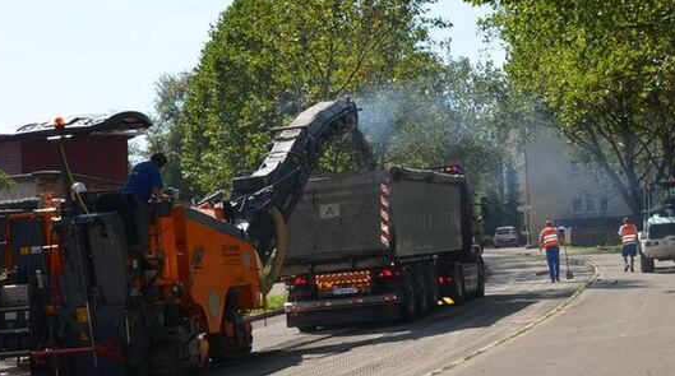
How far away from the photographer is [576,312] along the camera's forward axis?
71.4 ft

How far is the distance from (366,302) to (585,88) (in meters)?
18.6

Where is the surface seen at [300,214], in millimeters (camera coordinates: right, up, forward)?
(-700, -507, 22641)

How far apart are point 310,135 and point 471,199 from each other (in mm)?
9257

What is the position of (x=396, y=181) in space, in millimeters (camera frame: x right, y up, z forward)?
(1125, 122, 23021)

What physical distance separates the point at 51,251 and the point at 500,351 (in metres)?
5.97

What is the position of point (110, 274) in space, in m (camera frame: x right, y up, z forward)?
(-2.77, -1.06, 14.55)

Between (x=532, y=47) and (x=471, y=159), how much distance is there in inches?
1892

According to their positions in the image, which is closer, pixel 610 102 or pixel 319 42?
pixel 319 42

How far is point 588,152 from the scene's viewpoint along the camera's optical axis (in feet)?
239

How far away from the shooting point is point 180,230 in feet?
51.6

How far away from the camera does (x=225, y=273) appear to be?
1693 centimetres

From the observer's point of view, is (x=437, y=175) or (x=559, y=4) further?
(x=437, y=175)

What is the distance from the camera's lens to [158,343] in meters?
15.0

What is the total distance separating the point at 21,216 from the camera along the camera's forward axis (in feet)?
49.1

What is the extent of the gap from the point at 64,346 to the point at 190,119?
4407 cm

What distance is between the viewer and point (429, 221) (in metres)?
25.4

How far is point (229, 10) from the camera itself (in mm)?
55480

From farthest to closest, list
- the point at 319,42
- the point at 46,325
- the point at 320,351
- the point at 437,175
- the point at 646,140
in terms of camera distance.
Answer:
1. the point at 646,140
2. the point at 319,42
3. the point at 437,175
4. the point at 320,351
5. the point at 46,325

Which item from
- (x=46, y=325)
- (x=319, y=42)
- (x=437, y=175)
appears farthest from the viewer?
(x=319, y=42)

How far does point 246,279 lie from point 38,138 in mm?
3935

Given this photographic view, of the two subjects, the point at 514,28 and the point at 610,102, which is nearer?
the point at 514,28

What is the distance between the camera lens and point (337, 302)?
2222cm
